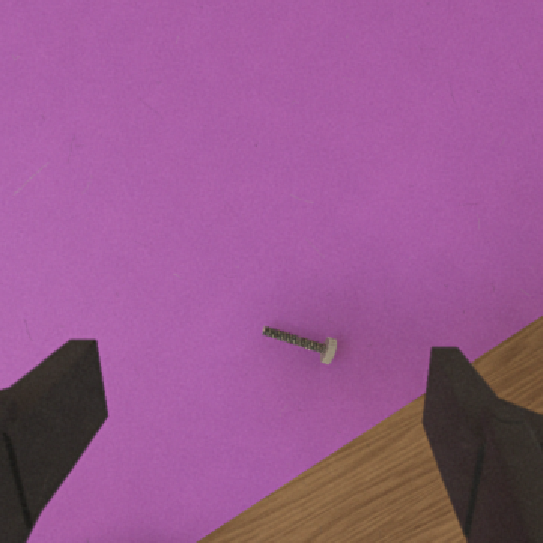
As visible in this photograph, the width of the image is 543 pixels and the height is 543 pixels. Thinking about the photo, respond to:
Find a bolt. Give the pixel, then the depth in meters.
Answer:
[304, 343], 0.221 meters

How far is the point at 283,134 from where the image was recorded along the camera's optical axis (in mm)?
232

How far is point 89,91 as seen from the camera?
0.22 meters

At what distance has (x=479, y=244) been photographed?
240 millimetres

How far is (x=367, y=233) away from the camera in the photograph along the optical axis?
23.4 cm

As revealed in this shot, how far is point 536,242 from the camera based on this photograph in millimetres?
243

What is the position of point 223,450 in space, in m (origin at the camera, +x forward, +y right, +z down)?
(0.222, -0.022, 0.082)

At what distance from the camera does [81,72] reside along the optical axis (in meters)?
0.22

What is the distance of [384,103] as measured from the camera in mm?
238

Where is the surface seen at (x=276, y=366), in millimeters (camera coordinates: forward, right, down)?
(227, 2, 44)

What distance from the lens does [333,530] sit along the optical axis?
0.23 m
